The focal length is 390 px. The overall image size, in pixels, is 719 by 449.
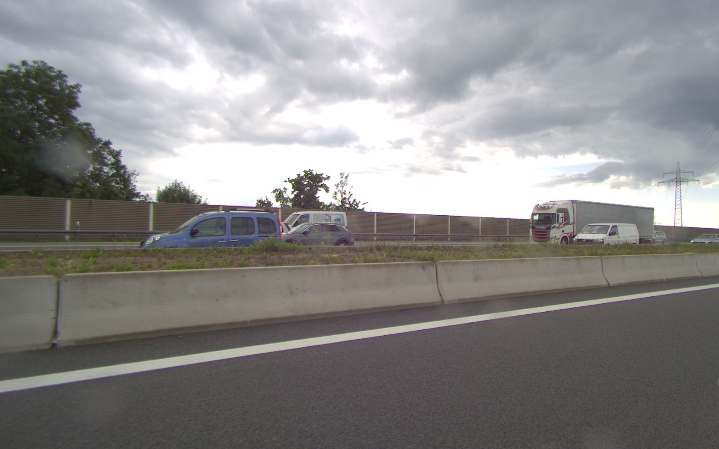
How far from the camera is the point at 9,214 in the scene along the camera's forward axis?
25.3 metres

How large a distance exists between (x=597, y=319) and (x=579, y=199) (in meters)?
31.3

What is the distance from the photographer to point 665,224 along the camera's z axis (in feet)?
233

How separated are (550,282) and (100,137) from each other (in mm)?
39852

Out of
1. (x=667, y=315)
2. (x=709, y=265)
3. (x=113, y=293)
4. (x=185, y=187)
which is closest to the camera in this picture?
(x=113, y=293)

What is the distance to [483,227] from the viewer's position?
47.2 metres

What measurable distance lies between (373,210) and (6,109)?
1160 inches

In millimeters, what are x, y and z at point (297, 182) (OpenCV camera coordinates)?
(-6254, -4108, 39252)

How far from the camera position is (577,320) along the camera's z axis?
6242 millimetres

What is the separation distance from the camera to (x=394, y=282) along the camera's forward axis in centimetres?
719

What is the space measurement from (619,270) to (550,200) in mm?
23772

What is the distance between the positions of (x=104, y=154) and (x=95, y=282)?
38726 mm

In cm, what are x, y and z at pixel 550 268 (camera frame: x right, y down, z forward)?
(480, 107, 962)

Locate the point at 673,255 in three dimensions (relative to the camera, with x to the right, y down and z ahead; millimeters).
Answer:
(10731, 1024, 13075)

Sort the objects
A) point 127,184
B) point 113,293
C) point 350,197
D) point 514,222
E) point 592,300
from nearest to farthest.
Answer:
point 113,293 < point 592,300 < point 127,184 < point 350,197 < point 514,222

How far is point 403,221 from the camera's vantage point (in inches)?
1621

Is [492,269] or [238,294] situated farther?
[492,269]

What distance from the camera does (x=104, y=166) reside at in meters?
35.7

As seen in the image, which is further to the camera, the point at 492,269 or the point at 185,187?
the point at 185,187

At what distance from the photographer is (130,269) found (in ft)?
17.2

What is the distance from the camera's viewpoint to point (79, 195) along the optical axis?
94.1 feet

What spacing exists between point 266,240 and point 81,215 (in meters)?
24.2

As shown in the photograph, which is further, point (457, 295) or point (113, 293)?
point (457, 295)
